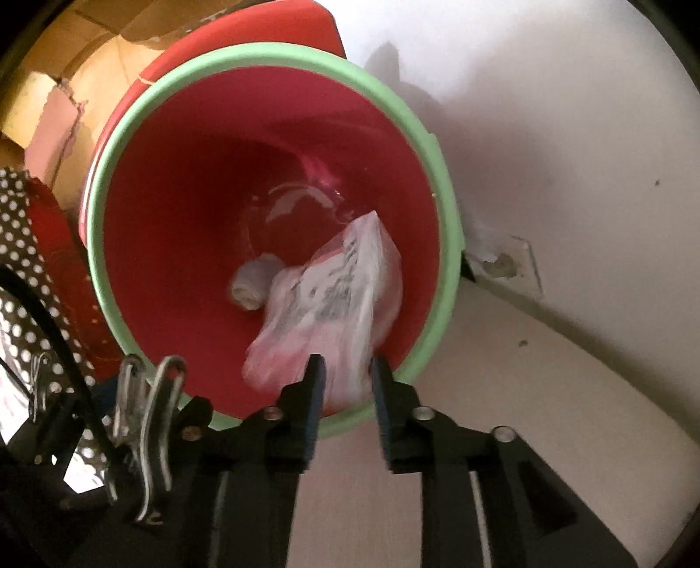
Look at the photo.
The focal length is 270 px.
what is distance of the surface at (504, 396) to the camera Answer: 25.0 cm
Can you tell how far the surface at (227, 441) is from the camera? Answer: 6.7 cm
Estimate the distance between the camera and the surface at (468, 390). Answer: 29.1 cm
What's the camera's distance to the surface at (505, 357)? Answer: 29.7 cm
